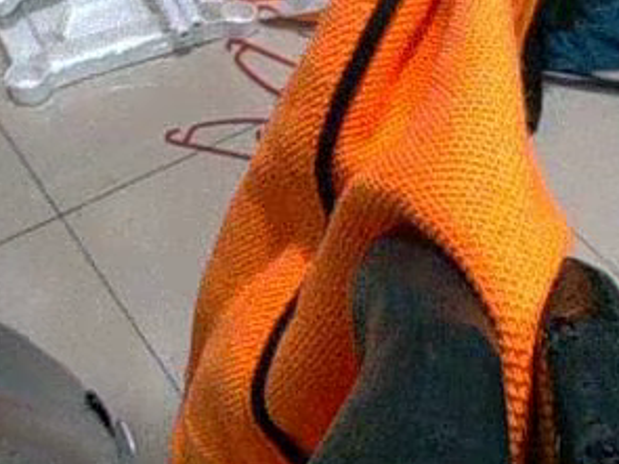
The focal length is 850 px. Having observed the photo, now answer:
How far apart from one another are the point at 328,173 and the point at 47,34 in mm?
1265

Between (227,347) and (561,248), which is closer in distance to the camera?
(561,248)

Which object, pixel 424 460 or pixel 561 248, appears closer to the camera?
pixel 424 460

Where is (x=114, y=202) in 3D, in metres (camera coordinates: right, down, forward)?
(-0.249, -0.038, 1.145)

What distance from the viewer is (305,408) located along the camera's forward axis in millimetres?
124

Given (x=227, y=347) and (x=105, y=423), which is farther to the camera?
(x=105, y=423)

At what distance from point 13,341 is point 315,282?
40.7cm

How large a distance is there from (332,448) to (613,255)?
104.6 cm

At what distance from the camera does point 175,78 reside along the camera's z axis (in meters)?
1.278

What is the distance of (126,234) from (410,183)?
3.445 ft

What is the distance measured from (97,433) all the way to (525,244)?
1.669 ft

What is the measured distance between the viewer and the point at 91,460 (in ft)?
1.804

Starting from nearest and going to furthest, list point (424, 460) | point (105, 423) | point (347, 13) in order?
point (424, 460), point (347, 13), point (105, 423)

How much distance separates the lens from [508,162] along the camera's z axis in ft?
0.300

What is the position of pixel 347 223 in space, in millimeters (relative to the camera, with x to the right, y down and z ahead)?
(5, -1, 102)

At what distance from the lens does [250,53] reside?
1.315m

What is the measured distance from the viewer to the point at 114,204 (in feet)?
3.748

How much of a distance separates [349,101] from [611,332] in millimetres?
56

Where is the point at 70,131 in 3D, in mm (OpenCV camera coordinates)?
(-324, -139, 1218)

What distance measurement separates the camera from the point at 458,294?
0.252ft

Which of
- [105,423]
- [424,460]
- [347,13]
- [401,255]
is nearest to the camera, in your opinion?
[424,460]

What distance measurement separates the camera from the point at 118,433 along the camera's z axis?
606 mm

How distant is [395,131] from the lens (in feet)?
0.367
